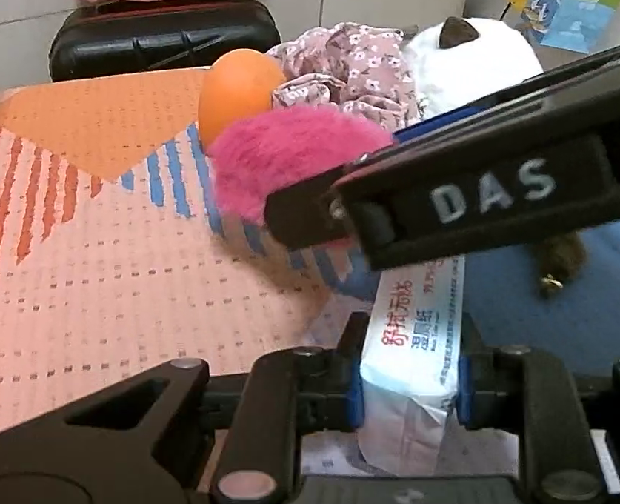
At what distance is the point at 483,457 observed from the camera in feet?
0.497

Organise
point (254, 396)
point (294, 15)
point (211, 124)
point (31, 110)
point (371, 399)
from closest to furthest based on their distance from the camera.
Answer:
point (254, 396)
point (371, 399)
point (211, 124)
point (31, 110)
point (294, 15)

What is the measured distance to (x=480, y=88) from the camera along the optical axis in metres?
0.222

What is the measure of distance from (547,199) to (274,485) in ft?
0.171

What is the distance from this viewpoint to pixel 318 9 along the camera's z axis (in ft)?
3.223

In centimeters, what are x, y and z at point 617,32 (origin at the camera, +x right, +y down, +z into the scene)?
(46.0, -33.1, 69.5)

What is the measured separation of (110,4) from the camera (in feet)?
2.442

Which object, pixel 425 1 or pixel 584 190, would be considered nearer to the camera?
pixel 584 190

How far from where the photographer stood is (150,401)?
0.310 feet

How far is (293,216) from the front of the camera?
0.468 ft

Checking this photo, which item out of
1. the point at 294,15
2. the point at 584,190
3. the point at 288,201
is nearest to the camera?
the point at 584,190

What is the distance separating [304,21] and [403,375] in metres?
0.993

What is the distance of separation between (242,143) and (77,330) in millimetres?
87

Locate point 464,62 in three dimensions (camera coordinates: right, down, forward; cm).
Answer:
(6.7, -8.3, 22.6)

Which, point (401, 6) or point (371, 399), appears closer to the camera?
point (371, 399)

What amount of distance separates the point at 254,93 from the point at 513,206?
0.594 ft

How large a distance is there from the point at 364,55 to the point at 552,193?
0.191 m

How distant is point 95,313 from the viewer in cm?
18.6

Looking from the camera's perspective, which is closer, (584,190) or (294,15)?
(584,190)

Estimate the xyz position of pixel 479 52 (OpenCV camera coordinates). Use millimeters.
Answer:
(74, -88, 224)

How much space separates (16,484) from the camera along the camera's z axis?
6.0 cm

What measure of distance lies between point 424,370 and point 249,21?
2.456 ft

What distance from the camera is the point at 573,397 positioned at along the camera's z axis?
80mm
